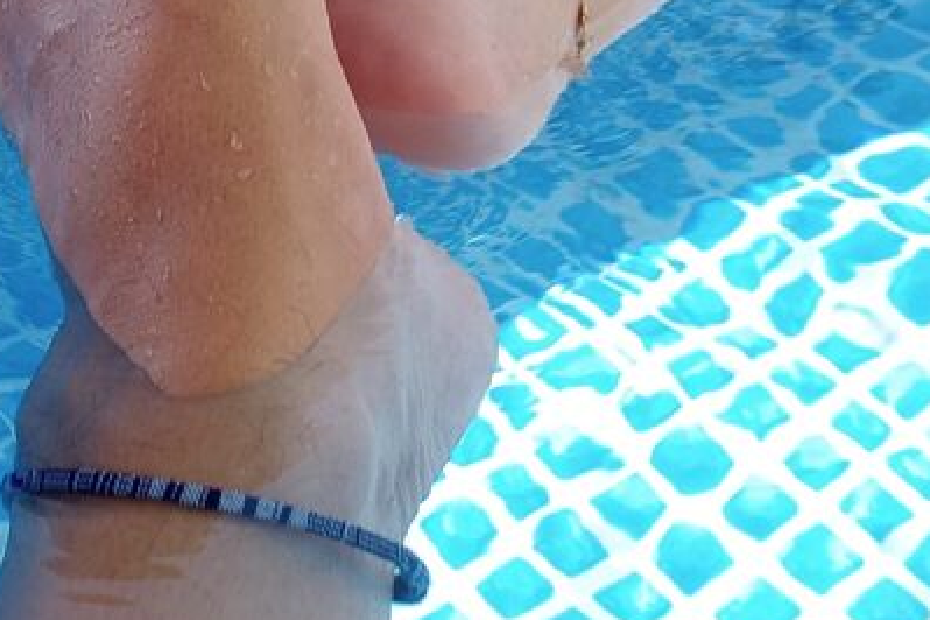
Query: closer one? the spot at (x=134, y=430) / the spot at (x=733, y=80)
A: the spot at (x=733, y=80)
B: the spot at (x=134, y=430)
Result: B
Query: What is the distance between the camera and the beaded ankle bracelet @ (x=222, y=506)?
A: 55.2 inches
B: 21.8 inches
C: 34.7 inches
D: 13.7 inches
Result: B
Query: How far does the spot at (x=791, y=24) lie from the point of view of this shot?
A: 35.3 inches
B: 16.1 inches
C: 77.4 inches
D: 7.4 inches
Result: A
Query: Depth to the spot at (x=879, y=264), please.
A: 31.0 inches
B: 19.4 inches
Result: A
